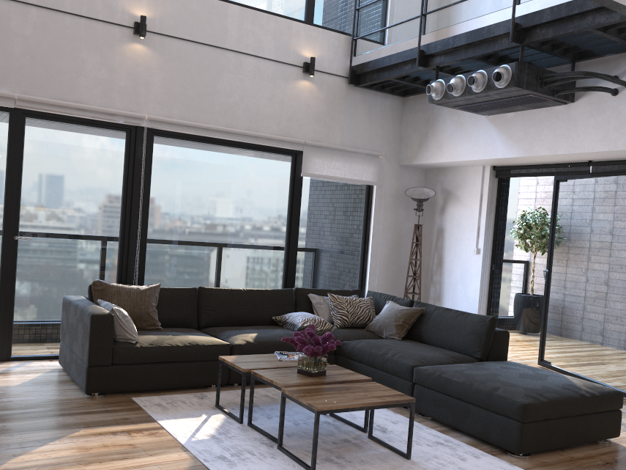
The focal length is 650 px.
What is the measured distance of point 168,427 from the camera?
12.8 feet

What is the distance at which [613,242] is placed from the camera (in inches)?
238

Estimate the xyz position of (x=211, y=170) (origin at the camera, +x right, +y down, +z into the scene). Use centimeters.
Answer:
(-96, -61, 620)

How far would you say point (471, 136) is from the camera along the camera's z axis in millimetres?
6325

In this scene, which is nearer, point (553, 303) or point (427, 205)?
point (553, 303)

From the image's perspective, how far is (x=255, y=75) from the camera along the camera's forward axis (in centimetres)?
629

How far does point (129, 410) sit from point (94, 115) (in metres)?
2.59

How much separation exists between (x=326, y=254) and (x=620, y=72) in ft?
10.7

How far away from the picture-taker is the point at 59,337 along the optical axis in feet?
18.2

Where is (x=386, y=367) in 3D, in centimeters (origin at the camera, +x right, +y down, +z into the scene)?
(56, 100, 489)

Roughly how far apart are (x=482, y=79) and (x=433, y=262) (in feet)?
8.42

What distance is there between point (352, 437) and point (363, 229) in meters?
3.45

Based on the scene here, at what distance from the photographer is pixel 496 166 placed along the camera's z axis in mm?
6611

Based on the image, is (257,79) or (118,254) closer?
(118,254)

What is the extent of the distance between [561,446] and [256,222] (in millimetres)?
3566

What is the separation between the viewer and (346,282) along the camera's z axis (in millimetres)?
7073

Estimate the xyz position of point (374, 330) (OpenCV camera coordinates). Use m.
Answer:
(0.55, 0.85, 5.80)

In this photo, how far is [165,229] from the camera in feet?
19.7

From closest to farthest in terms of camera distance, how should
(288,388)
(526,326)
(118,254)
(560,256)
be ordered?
(288,388) < (118,254) < (560,256) < (526,326)

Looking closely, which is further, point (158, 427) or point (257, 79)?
point (257, 79)

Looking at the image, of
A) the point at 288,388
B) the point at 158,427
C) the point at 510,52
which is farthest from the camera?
the point at 510,52

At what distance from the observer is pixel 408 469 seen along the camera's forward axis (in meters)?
3.48

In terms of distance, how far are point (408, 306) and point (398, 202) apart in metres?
1.73
